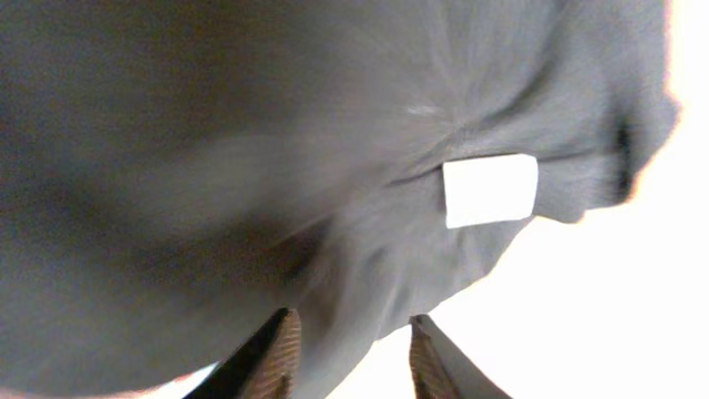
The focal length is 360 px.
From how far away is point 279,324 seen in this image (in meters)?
0.08

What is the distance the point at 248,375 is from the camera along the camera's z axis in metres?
0.06

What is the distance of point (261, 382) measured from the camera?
66 millimetres

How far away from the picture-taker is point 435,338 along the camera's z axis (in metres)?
0.07

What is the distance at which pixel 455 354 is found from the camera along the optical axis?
6.8 centimetres
